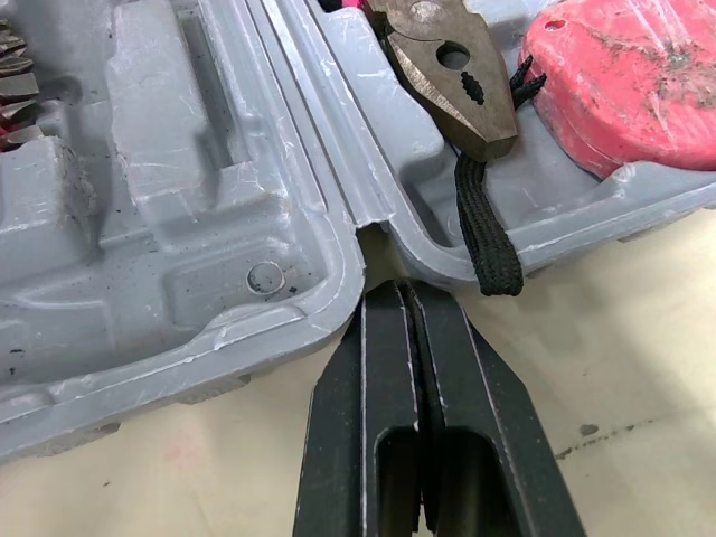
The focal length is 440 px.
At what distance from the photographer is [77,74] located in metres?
0.12

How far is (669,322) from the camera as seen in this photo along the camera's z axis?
0.11 metres

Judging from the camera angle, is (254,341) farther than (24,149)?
No

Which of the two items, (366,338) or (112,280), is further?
(112,280)

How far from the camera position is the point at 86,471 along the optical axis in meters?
0.09

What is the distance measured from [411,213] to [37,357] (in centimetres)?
8.2

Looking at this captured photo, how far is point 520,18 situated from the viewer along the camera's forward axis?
0.12m

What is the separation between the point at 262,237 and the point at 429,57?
0.198ft

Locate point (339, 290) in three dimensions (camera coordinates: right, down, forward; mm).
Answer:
(-4, 4, 78)

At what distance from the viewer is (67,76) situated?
4.74 inches

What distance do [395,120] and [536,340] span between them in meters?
0.06

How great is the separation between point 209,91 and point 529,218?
0.293 feet

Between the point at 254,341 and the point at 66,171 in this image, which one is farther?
the point at 66,171

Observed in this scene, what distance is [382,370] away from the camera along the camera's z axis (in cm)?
6.5

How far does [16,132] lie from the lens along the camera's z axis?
105 millimetres

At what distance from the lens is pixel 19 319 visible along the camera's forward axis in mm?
92

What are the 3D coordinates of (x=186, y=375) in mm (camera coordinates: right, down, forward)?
(-29, 18, 72)

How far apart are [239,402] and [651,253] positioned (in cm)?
10.9

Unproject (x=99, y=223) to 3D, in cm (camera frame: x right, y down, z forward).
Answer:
(-6.1, -1.1, 10.1)

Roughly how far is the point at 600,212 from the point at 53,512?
4.99 inches

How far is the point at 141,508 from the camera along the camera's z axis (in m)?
0.09
